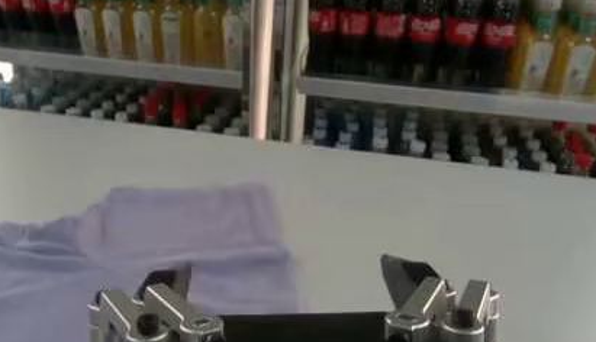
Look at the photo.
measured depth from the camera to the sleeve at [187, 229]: 406 millimeters
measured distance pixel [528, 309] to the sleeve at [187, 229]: 268 millimeters
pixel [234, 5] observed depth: 1021 millimeters
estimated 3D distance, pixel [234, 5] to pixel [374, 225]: 745 millimeters
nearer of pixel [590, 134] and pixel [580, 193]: pixel [580, 193]
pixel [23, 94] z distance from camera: 1223 millimeters
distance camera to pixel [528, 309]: 348 millimeters
